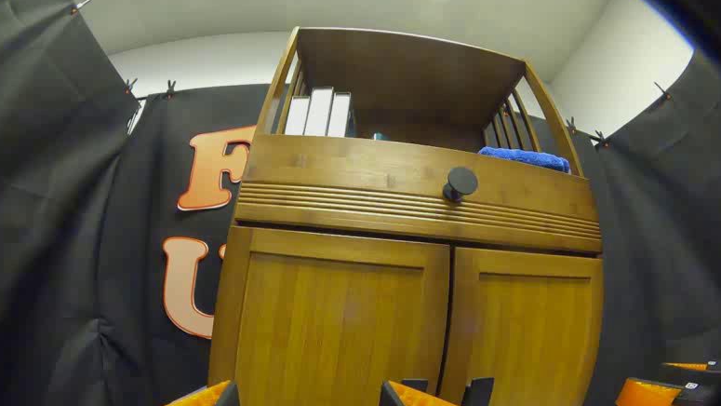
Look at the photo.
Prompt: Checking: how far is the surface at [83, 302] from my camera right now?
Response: 53.9 cm

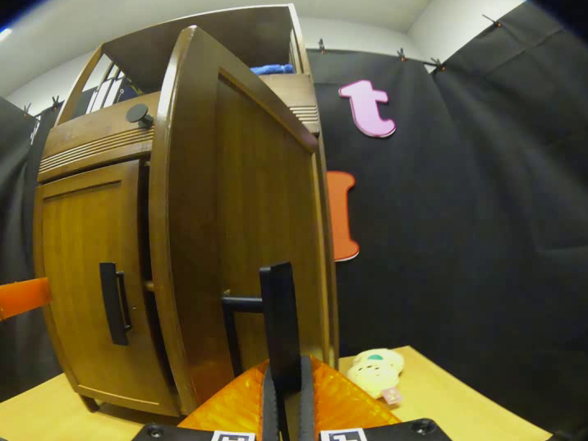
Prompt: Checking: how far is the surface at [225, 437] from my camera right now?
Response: 5.3 cm

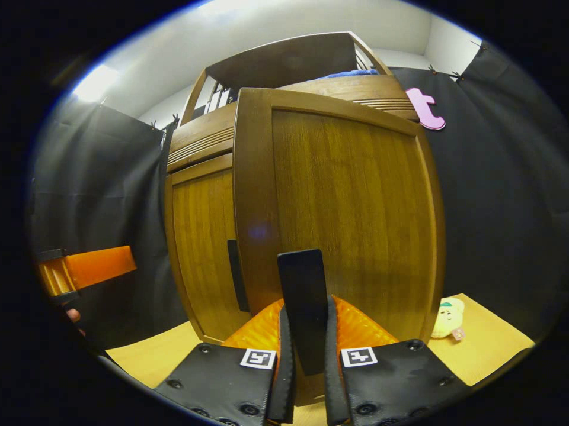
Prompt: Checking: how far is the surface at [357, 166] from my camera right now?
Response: 18.4 cm

